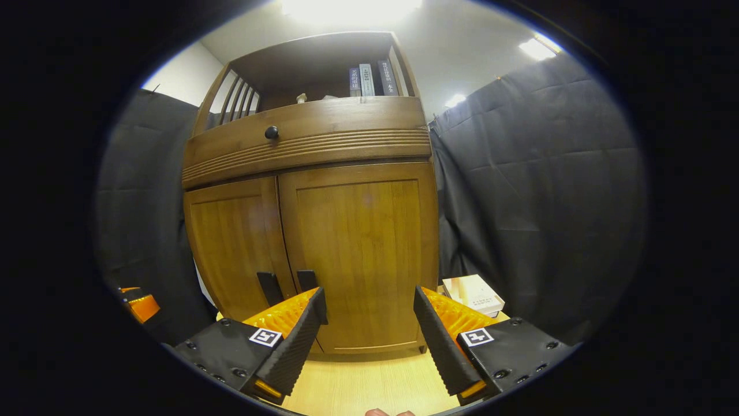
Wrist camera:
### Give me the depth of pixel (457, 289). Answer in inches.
23.2 in or so.

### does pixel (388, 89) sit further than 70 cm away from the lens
no

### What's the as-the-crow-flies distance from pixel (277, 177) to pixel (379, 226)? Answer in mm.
Around 208 mm, point to point.

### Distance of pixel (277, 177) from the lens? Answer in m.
Somewhere near 0.299 m.

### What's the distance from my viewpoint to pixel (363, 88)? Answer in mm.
393 mm.

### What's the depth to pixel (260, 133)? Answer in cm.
That's 28.8 cm.

